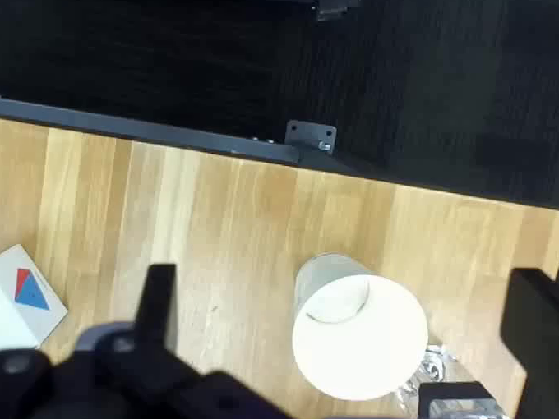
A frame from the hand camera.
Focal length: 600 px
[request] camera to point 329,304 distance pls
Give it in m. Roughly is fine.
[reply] Close to 0.50 metres.
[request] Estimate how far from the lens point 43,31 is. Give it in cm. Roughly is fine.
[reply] 113 centimetres, roughly.
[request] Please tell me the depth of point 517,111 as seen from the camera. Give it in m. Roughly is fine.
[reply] It's about 1.20 metres away.
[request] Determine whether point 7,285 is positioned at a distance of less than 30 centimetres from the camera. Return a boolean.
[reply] false
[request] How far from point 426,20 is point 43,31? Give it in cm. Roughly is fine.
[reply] About 73 centimetres.
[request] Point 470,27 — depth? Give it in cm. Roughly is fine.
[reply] Depth: 117 centimetres.
